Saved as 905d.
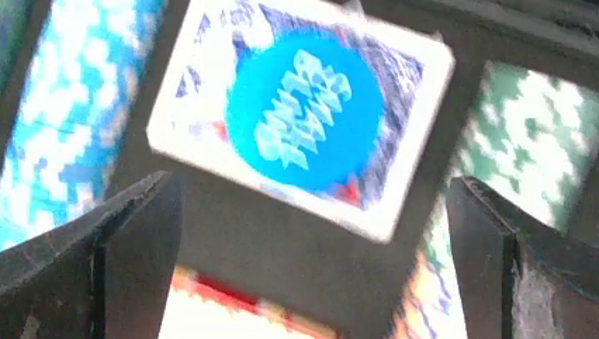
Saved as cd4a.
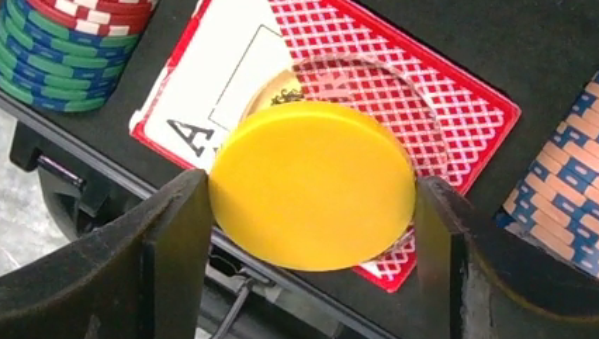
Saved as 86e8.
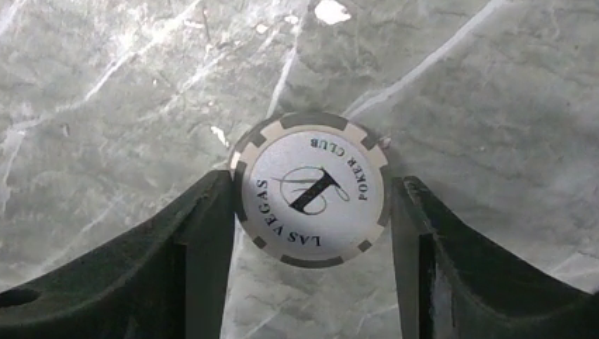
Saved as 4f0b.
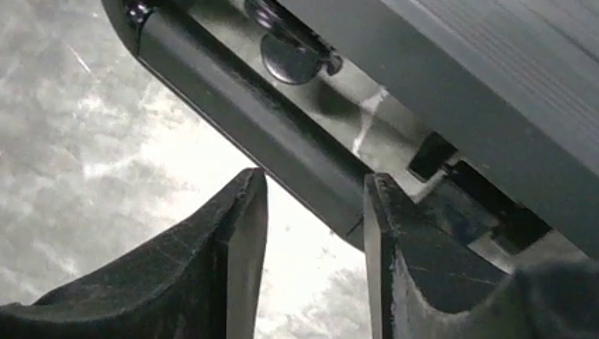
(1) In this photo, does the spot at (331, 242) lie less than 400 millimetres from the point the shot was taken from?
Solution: Yes.
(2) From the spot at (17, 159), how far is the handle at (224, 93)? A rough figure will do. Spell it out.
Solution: One hundred four millimetres.
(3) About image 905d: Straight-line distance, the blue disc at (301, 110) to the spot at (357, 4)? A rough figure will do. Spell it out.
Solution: Forty-three millimetres.
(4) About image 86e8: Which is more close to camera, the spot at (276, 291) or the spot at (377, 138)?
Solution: The spot at (377, 138).
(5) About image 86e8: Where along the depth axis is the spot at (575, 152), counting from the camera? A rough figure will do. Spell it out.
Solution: One hundred fifty-eight millimetres.
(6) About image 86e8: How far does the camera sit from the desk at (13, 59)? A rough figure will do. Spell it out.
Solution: One hundred sixty-nine millimetres.
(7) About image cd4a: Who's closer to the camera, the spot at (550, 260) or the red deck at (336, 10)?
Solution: The spot at (550, 260).
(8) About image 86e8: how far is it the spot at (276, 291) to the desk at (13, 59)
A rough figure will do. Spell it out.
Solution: One hundred one millimetres.
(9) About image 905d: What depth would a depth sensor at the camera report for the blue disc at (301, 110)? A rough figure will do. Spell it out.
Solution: One hundred eighty-eight millimetres.
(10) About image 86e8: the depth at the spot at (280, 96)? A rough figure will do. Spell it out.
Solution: One hundred sixty-three millimetres.
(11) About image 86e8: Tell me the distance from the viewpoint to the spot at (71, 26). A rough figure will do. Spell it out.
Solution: One hundred sixty-two millimetres.
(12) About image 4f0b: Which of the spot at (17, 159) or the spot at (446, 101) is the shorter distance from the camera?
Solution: The spot at (446, 101).
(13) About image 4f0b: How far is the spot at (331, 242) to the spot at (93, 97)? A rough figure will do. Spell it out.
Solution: Ninety-nine millimetres.
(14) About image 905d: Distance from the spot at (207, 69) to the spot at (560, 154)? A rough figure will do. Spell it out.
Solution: One hundred eighteen millimetres.
